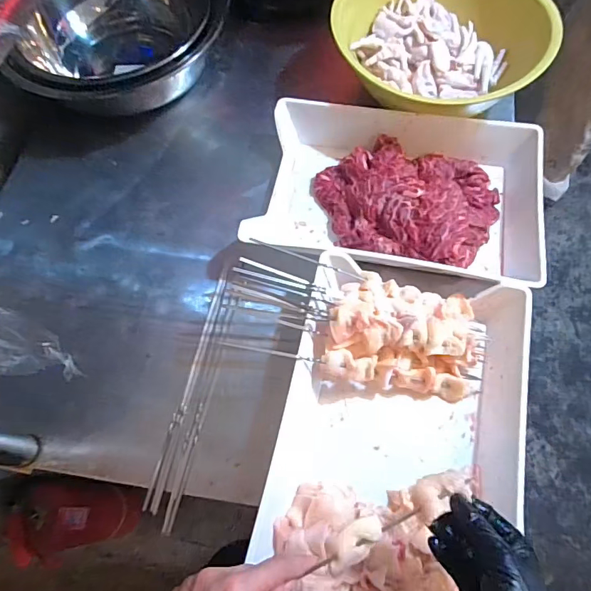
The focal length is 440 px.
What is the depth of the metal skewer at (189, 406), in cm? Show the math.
Edge pixels: (227, 281), (150, 514)
Actual size ≈ 30.5 cm
Apparent size = √((227 - 150)² + (514 - 281)²) = 245 px
Depth = focal length × actual size / apparent size = 440 × 30.5 / 245 = 54.8 cm
